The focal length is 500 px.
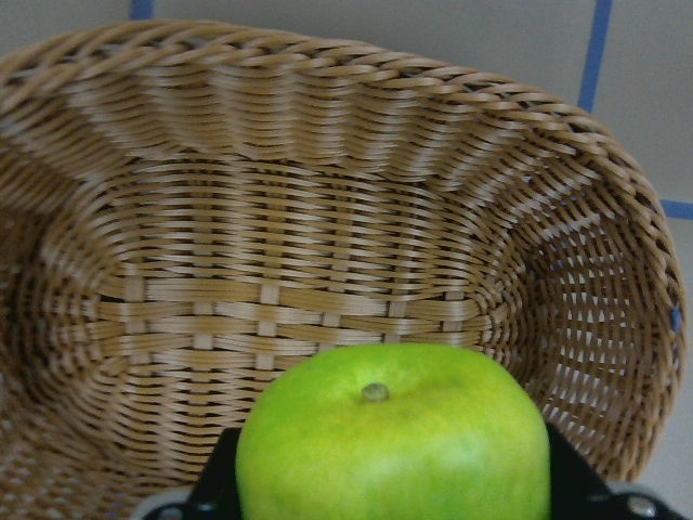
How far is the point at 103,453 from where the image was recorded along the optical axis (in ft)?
0.810

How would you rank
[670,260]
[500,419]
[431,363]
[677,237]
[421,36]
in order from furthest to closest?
[677,237] > [421,36] > [670,260] > [431,363] > [500,419]

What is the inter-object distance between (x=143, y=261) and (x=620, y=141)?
0.273 meters

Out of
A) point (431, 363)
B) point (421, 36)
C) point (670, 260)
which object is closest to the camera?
point (431, 363)

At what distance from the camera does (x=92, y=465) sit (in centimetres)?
24.3

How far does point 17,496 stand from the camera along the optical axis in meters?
0.215

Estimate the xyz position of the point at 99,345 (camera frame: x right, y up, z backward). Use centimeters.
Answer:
(-11.9, -4.0, -23.9)

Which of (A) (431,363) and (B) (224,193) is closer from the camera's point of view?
(A) (431,363)

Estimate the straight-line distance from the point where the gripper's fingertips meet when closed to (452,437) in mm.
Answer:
35

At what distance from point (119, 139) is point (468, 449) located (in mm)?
182

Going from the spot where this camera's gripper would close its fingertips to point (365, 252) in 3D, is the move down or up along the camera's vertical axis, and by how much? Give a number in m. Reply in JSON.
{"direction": "up", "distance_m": 0.061}

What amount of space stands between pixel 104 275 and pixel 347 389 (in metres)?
0.147

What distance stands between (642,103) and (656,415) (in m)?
0.177

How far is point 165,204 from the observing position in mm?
237

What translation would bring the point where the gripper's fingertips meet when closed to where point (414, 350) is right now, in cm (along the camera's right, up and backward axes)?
(1.0, 2.8, -0.4)

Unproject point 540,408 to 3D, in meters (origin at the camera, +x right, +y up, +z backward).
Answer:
(0.109, -0.084, -0.285)

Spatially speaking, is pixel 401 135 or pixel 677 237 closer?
pixel 401 135

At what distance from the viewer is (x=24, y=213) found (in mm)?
214

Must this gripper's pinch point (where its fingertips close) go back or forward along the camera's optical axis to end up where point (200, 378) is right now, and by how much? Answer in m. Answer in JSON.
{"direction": "forward", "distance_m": 0.090}

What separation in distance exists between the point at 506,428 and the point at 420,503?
30 mm

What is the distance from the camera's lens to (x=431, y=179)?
0.851 ft

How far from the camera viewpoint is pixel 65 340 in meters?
0.236

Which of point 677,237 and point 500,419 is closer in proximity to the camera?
point 500,419

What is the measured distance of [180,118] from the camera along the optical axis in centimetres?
21.1

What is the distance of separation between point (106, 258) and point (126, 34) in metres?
0.105

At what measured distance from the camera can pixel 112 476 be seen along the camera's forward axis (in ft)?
0.799

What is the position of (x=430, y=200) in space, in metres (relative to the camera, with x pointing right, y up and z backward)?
(0.043, 0.031, -0.267)
